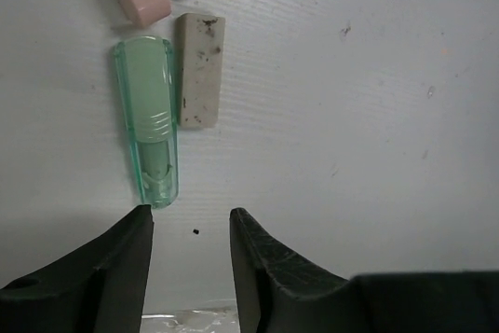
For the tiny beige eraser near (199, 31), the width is 20 millimetres.
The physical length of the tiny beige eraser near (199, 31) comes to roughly 54 millimetres.
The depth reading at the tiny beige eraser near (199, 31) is 174 millimetres.
